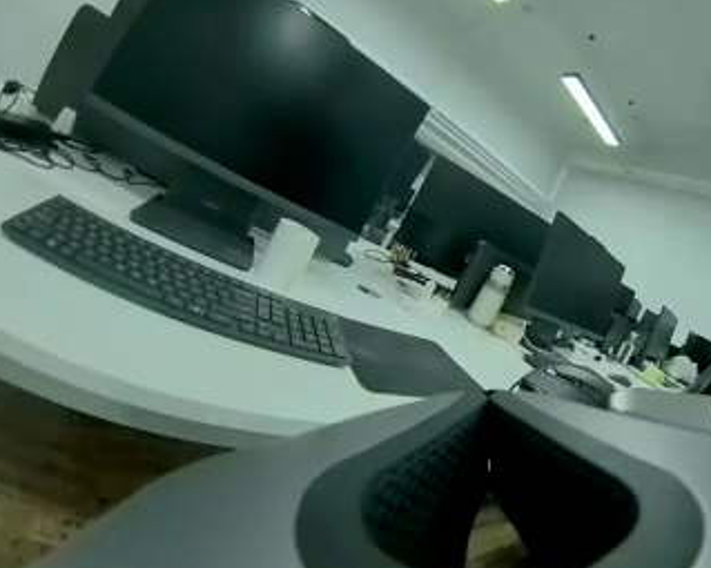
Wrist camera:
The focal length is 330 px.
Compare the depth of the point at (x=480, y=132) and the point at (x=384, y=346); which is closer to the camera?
The point at (x=384, y=346)
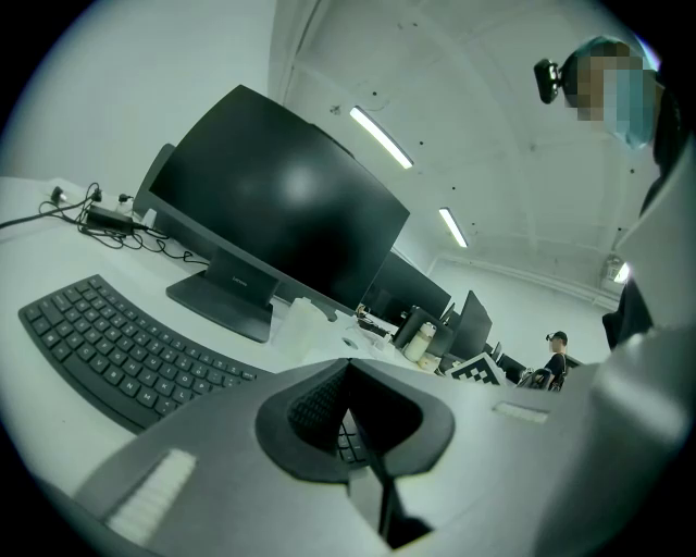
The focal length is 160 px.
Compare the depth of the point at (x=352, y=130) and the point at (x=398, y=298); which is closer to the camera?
The point at (x=398, y=298)
